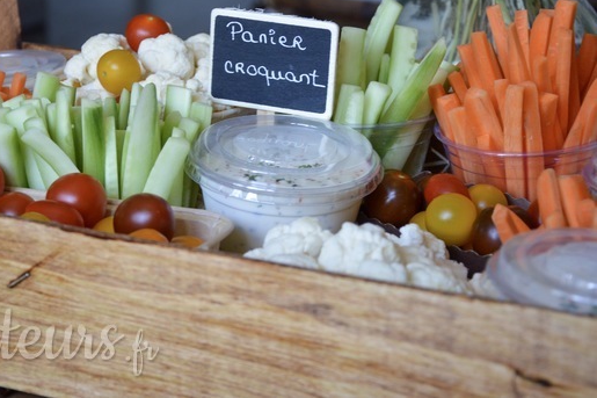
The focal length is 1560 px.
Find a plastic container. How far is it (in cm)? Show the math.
Position in the image: (282, 173)
Opposite edges: (191, 175), (381, 168)
Size in the image = √((381 − 191)² + (175 − 168)²) = 190 px
True size ≈ 10.4 cm
Distance from the camera = focal length × true size / size in the image = 1560 × 10.4 / 190 = 85.4 cm
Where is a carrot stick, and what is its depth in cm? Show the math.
Position in the image: (532, 138)
Opposite edges: (531, 81), (533, 200)
Size in the image = √((533 − 531)² + (200 − 81)²) = 119 px
True size ≈ 6.7 cm
Distance from the camera = focal length × true size / size in the image = 1560 × 6.7 / 119 = 87.8 cm
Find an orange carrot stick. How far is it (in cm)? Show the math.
Position in the image: (515, 140)
Opposite edges: (514, 85), (516, 196)
Size in the image = √((516 − 514)² + (196 − 85)²) = 111 px
True size ≈ 6.3 cm
Distance from the camera = focal length × true size / size in the image = 1560 × 6.3 / 111 = 88.5 cm
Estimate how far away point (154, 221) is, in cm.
80.3
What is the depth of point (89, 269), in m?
0.763
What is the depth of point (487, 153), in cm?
88.9
